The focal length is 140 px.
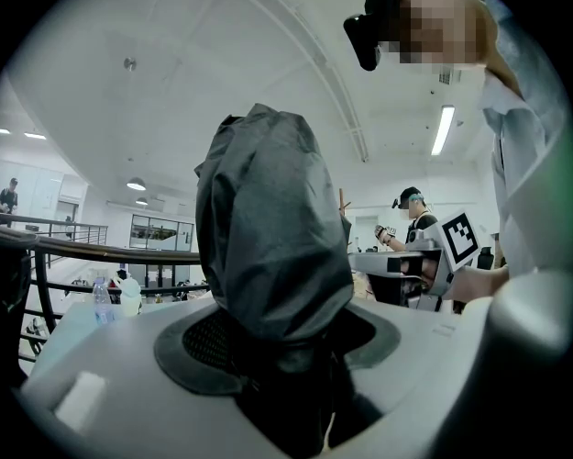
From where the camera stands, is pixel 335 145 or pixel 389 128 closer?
pixel 389 128

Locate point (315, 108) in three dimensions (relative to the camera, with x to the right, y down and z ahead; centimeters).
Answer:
(59.9, -237.7, 218.5)

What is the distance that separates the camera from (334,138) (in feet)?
9.66

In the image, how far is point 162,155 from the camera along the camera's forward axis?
3.05 m

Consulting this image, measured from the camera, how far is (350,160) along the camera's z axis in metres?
3.71

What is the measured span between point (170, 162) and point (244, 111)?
3.16 m

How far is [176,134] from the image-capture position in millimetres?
2493

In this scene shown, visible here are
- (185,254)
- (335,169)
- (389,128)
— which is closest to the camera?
(185,254)

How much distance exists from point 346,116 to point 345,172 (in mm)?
2100

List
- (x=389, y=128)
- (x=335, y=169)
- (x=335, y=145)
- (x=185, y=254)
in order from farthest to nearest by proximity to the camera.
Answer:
(x=335, y=169)
(x=335, y=145)
(x=389, y=128)
(x=185, y=254)

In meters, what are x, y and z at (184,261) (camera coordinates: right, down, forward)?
(-0.665, 0.210, 0.768)

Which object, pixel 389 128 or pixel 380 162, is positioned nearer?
pixel 389 128

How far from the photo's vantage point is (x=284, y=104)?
2136 mm

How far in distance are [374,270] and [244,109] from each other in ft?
11.17

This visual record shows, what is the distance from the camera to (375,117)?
2076 millimetres

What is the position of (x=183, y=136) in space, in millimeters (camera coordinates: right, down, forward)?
(-2620, -2406, 2622)

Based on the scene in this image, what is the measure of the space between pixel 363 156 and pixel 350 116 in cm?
148.6

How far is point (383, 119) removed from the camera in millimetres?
2060

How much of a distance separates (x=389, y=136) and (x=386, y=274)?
3950mm

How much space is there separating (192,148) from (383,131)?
16.192 ft

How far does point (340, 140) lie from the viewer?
300.4cm

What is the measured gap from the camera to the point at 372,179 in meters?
3.93

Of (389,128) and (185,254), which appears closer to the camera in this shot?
(185,254)
